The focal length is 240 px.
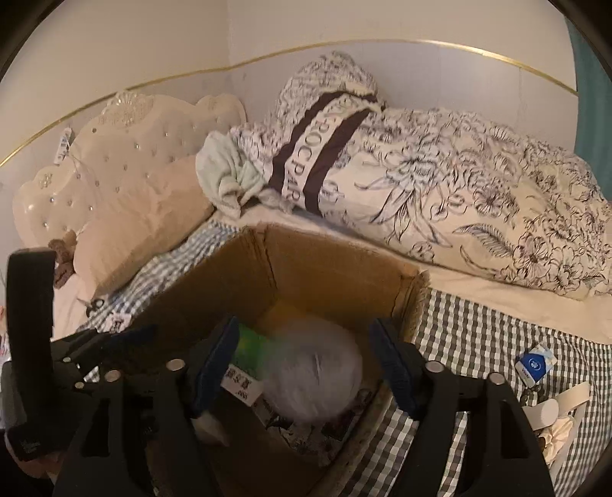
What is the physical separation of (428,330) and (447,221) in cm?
18.7

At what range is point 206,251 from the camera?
19.94 inches

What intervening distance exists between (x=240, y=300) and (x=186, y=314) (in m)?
0.086

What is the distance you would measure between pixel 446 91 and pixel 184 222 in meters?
1.129

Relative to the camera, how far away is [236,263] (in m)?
0.291

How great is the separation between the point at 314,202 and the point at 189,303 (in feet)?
1.016

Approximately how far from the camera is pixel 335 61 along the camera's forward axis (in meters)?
0.654

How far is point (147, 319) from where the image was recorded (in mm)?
199

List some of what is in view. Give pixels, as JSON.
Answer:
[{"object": "blue-white packet", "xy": [536, 363]}, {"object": "clear plastic jar", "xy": [314, 382]}]

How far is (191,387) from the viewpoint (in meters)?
0.063

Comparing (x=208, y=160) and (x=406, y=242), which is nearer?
(x=406, y=242)

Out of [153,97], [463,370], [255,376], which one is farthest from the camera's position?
[153,97]

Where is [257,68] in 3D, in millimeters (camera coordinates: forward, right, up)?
(1129, -304, 1202)

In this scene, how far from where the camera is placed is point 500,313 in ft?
0.965

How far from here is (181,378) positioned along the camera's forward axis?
0.066 m

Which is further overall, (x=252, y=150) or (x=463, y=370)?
(x=252, y=150)

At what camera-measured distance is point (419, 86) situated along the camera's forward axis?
758 millimetres

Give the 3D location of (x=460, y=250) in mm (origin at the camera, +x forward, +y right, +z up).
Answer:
(354, 274, 11)
